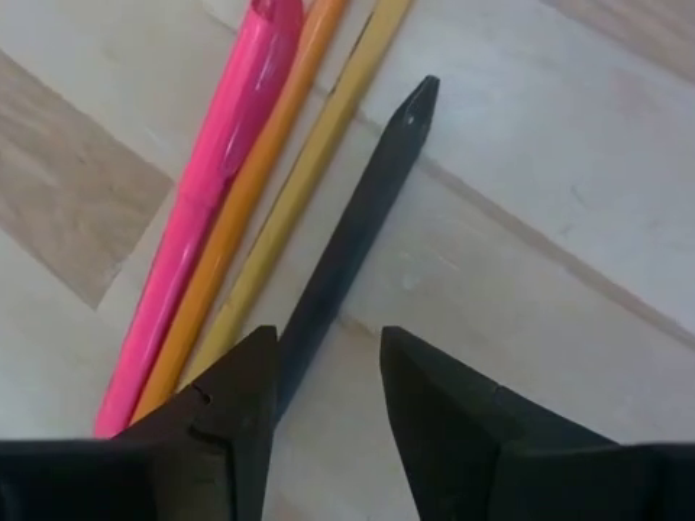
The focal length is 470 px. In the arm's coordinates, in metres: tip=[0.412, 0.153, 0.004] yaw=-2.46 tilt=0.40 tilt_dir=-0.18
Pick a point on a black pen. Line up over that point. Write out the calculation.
Black pen: pixel (343, 268)
Spot straight below the gripper: (338, 330)
Error right in the image ≈ 0.000 m
Error up in the image ≈ 0.016 m
Image right, in the arm's axes = (cos(yaw), sin(yaw)) = (cos(-2.46), sin(-2.46)) = (-0.777, -0.630)
Image up, in the arm's axes = (-sin(yaw), cos(yaw)) = (0.630, -0.777)
Move = error right × image right + error up × image up = 0.000 × (-0.777, -0.630) + 0.016 × (0.630, -0.777) = (0.010, -0.012) m
New position = tip + move = (0.412, 0.153) + (0.010, -0.012) = (0.422, 0.141) m
Distance to move = √(0.010² + (-0.012)²) = 0.016 m
Lined up before moving (within 0.02 m)? 0.016 < 0.02, so yes
